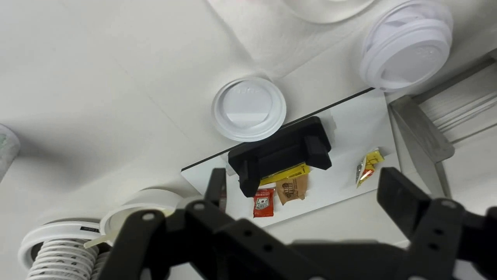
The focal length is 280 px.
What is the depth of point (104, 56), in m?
0.306
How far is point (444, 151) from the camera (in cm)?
28.9
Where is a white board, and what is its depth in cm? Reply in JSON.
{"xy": [351, 116], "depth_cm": 37.5}
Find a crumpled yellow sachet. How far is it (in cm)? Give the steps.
Pixel: (369, 167)
Edge pixels: (355, 182), (380, 151)
Size in the image = √((380 - 355)² + (182 - 151)²) = 40 px
Real size ≈ 5.8 cm
Depth = focal length · real size / size in the image = 280 · 5.8 / 40 = 40.6 cm
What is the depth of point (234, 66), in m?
0.323
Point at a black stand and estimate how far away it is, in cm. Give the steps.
Pixel: (280, 149)
Edge pixels: (238, 175), (328, 139)
Size in the image = √((328 - 238)² + (175 - 139)²) = 97 px
Real size ≈ 12.9 cm
Depth = focal length · real size / size in the image = 280 · 12.9 / 97 = 37.2 cm
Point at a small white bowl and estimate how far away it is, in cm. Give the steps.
Pixel: (249, 109)
Edge pixels: (211, 113), (286, 105)
Size in the image = √((286 - 211)² + (113 - 105)²) = 75 px
Real size ≈ 9.3 cm
Depth = focal length · real size / size in the image = 280 · 9.3 / 75 = 34.7 cm
